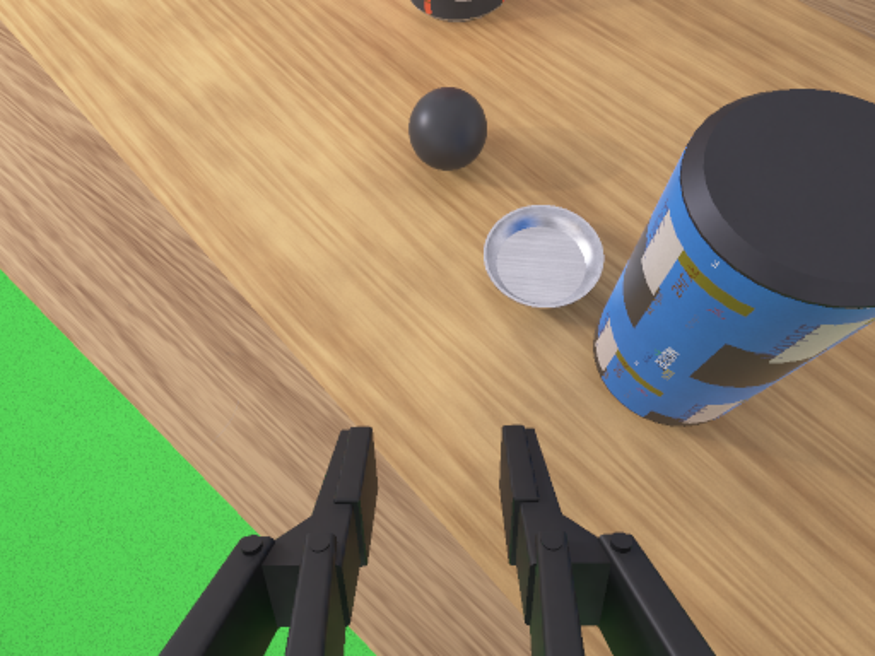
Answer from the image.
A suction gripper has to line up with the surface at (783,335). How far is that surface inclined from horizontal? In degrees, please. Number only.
90
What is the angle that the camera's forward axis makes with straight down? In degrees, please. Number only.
24
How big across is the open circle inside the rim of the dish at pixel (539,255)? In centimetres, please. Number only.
5.3
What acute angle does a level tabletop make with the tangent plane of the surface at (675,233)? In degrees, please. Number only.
90
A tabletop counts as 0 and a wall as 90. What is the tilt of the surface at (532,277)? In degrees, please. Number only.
0
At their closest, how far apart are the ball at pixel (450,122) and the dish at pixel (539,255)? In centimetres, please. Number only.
3.5
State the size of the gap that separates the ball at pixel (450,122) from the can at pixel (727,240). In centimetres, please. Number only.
9.8
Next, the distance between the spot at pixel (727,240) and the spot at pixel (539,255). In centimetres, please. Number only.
13.8
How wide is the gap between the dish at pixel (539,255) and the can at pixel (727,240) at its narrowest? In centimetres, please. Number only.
1.0
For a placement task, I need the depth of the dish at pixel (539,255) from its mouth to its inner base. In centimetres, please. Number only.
0.9
